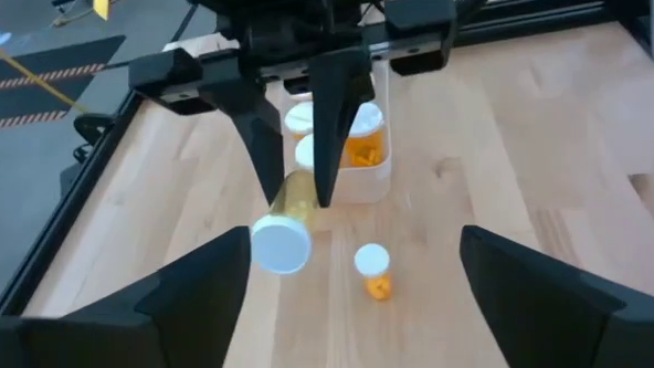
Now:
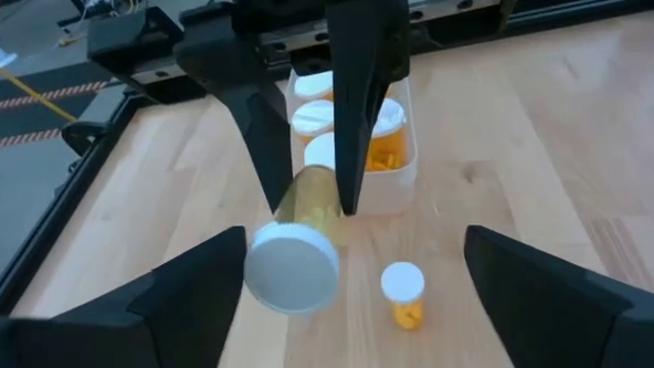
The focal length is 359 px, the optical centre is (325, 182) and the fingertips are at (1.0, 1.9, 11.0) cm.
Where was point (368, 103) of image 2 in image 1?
[339, 125]
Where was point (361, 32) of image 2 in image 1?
[334, 77]
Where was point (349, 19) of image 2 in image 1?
[324, 67]
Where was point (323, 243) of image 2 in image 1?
[303, 229]
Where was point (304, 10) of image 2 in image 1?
[293, 55]
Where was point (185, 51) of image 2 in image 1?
[204, 87]
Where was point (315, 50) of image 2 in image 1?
[301, 79]
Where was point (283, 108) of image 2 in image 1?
[277, 122]
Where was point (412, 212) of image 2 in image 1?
[387, 202]
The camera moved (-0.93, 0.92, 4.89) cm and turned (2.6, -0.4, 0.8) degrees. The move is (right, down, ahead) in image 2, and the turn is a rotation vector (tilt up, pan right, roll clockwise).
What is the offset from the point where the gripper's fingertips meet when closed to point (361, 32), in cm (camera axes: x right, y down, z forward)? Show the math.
Same point in image 1: (334, 77)
Lens distortion: small
Corrected for the turn = (334, 77) rotated by (-2.6, 0.4, -0.8) degrees = (335, 94)
Parallax in y = 94 − 32 = 62 px
Pixels from centre = 94 − 182 = -88 px
Depth = (focal length × move down − pixels from centre × move ahead) / parallax = (359 × 0.92 − (-88) × 4.89) / 62 = (330.28 − (-430.32)) / 62 = 760.6 / 62 = 12.3 cm
Right of the camera = (x − centre x) × depth / focal length = (361 − 325) × 12.3 / 359 = 1.2 cm
Down from the camera = (y − centre y) × depth / focal length = (32 − 182) × 12.3 / 359 = -5.1 cm
Offset = (right, down, depth) − fingertips = (1.2, -5.1, 12.3) − (1.0, 1.9, 11.0) = (0.2, -7.0, 1.3) cm
If I closed now, would that point be between the fingertips? no
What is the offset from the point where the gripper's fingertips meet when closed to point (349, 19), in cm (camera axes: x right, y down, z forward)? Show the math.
Same point in image 1: (324, 67)
Lens distortion: small
Corrected for the turn = (324, 67) rotated by (-2.6, 0.4, -0.8) degrees = (325, 85)
Parallax in y = 85 − 19 = 66 px
Pixels from centre = 85 − 182 = -97 px
Depth = (focal length × move down − pixels from centre × move ahead) / parallax = (359 × 0.92 − (-97) × 4.89) / 66 = (330.28 − (-474.33)) / 66 = 804.61 / 66 = 12.2 cm
Right of the camera = (x − centre x) × depth / focal length = (349 − 325) × 12.2 / 359 = 0.8 cm
Down from the camera = (y − centre y) × depth / focal length = (19 − 182) × 12.2 / 359 = -5.5 cm
Offset = (right, down, depth) − fingertips = (0.8, -5.5, 12.2) − (1.0, 1.9, 11.0) = (-0.2, -7.4, 1.2) cm
If I closed now, would that point be between the fingertips? no
